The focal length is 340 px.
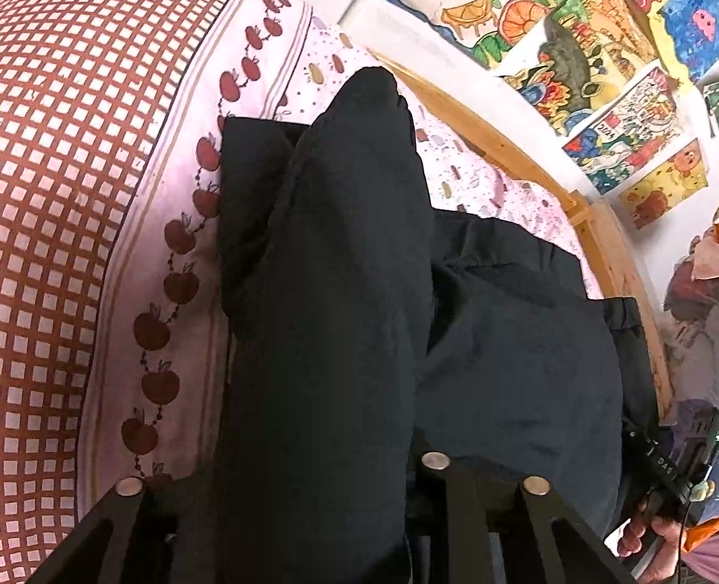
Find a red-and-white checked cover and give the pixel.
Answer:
[6, 237]

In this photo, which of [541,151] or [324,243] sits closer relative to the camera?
[324,243]

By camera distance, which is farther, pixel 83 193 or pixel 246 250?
pixel 246 250

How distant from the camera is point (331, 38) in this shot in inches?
9.86

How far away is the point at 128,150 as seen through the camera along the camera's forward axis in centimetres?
10.8

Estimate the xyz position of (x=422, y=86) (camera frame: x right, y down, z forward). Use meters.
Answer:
(0.115, -0.353, 0.509)

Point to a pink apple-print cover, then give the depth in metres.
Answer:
(248, 110), 0.171 metres

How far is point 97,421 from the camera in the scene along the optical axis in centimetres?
9.5

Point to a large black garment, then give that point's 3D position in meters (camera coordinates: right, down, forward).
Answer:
[502, 347], at (0.064, 0.024, 0.143)

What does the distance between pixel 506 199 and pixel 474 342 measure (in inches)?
14.75

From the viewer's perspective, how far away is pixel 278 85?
19.4cm

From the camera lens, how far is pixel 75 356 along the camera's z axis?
0.091 meters

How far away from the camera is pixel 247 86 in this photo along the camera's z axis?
168 mm

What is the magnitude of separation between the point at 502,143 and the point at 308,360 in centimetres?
66.7

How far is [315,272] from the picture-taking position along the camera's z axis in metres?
0.089

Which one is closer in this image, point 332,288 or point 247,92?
point 332,288

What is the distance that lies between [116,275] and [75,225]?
0.027 m

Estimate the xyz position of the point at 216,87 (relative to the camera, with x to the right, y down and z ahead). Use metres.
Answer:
(-0.073, -0.111, 0.148)

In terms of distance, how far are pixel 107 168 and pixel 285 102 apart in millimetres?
135

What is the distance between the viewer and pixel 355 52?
0.279 meters
